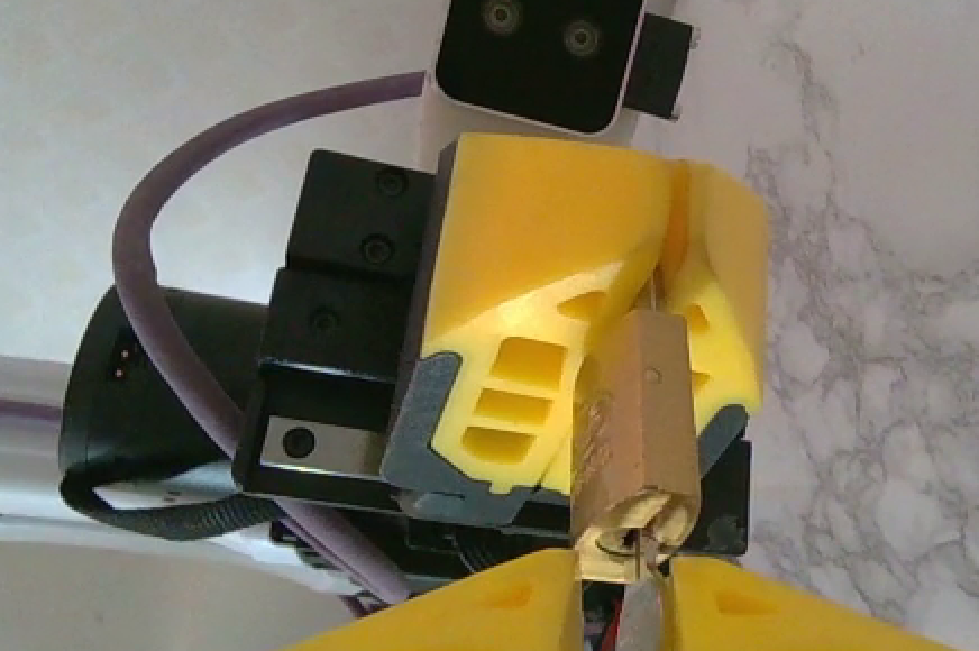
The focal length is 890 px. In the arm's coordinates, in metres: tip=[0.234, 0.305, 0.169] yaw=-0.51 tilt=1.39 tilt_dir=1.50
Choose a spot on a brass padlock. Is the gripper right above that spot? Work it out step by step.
Brass padlock: pixel (634, 434)
Going straight down, the gripper lands: right of the picture
Offset right in the picture ≈ 0.009 m (measured in the arm's xy plane; from this camera angle, the point appears left of the landing spot)
Offset up in the picture ≈ 0.014 m
Picture right, in the arm's axes = (cos(yaw), sin(yaw)) = (cos(-0.51), sin(-0.51)) = (0.873, -0.488)
Picture up, in the arm's axes = (-sin(yaw), cos(yaw)) = (0.488, 0.873)
Move = offset right × picture right + offset up × picture up = 0.009 × (0.873, -0.488) + 0.014 × (0.488, 0.873) = (0.015, 0.008) m
Target = tip + move = (0.234, 0.305) + (0.015, 0.008) = (0.249, 0.313) m
Distance to move = √(0.015² + 0.008²) = 0.017 m
Lined up (within 0.02 m)? 0.017 < 0.02, so yes
